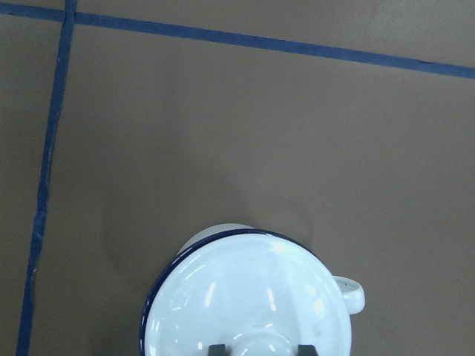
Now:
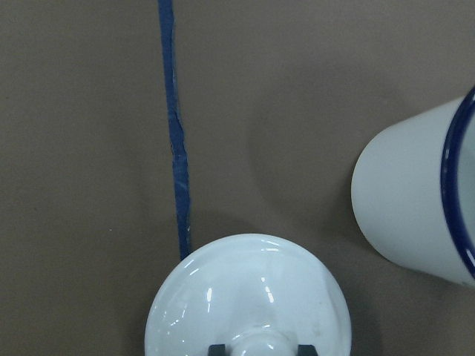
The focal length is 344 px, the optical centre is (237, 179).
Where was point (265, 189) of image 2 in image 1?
[102, 252]
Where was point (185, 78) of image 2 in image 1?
[60, 152]
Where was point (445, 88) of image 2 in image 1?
[274, 201]
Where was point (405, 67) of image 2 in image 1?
[243, 177]
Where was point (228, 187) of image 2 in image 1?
[73, 244]
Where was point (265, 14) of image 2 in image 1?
[136, 112]
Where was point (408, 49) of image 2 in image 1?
[250, 162]
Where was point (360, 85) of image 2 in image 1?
[201, 185]
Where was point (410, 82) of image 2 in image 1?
[244, 190]
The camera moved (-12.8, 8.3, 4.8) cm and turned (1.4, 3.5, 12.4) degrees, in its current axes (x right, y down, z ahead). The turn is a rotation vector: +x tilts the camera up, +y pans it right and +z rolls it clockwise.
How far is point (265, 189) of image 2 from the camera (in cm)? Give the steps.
Same point in image 1: (102, 252)
Lens distortion: small
Without the rotation = (102, 252) rotated by (-1.4, -3.5, -12.4) degrees = (97, 293)
Disparity in x = 97 - 265 = -168 px
Pixels from centre = 97 - 237 = -140 px
Depth = (focal length * move right - pixels from centre * move ahead) / disparity = (344 * (-12.8) - (-140) * 4.8) / (-168) = (-4403.2 - (-672)) / (-168) = -3731.2 / (-168) = 22.2 cm
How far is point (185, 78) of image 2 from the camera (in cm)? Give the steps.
Same point in image 1: (60, 152)
Lens distortion: small
Without the rotation = (60, 152) rotated by (-1.4, -3.5, -12.4) degrees = (32, 202)
Disparity in x = 32 - 185 = -153 px
Pixels from centre = 32 - 237 = -205 px
Depth = (focal length * move right - pixels from centre * move ahead) / disparity = (344 * (-12.8) - (-205) * 4.8) / (-153) = (-4403.2 - (-984)) / (-153) = -3419.2 / (-153) = 22.3 cm
